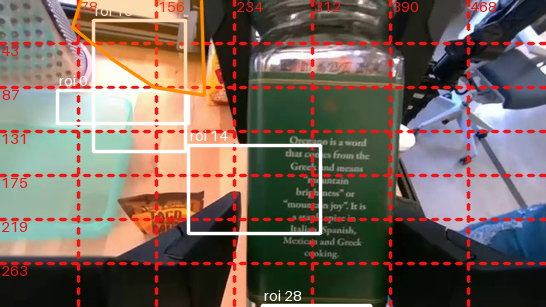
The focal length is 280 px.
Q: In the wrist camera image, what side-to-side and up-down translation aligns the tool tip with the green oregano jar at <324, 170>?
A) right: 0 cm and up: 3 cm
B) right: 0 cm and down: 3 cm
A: A)
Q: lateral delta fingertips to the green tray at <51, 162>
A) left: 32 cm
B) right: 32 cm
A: A)
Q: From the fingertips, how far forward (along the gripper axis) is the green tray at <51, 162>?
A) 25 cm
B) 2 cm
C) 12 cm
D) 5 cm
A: A)
